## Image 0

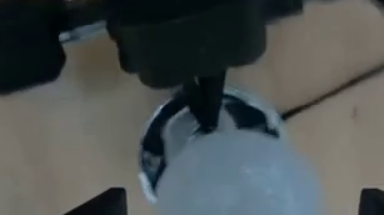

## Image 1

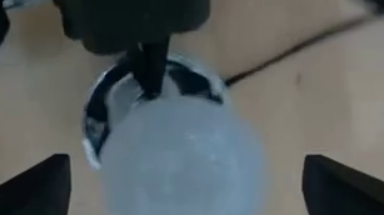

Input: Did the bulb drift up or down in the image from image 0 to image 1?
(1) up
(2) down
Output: (1) up
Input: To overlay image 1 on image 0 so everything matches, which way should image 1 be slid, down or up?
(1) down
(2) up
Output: (1) down
